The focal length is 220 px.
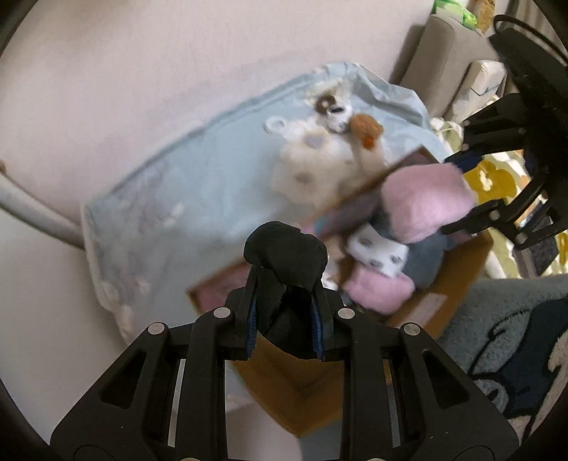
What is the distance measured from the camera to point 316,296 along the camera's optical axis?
0.295 feet

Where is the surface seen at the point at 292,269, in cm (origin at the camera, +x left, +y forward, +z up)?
(-0.4, 9.8, -1.5)

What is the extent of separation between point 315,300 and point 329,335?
2.0 cm

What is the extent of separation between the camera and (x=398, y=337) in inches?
2.61

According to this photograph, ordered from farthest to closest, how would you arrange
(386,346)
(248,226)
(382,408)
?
(248,226), (386,346), (382,408)

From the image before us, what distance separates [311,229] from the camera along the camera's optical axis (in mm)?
242

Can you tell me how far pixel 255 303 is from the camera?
0.091m

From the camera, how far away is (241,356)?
2.73 inches

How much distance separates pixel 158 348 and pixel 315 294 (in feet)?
0.218

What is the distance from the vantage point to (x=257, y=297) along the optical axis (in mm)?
96

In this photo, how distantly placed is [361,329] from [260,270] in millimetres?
54

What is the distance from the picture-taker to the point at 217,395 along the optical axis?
0.047m

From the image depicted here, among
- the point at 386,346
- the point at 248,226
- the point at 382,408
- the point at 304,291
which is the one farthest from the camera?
the point at 248,226

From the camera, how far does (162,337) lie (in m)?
0.063

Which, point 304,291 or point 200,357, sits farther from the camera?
point 304,291

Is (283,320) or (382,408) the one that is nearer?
(382,408)

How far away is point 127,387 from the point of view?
0.044 metres

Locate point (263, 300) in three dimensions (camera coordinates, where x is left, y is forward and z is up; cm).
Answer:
(0.8, 9.5, -2.9)

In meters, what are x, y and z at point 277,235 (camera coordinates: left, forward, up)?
(0.003, 0.108, 0.000)

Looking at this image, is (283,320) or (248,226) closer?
(283,320)

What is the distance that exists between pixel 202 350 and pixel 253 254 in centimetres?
5.6

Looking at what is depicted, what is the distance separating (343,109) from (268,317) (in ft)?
1.274

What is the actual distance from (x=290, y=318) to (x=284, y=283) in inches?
0.67
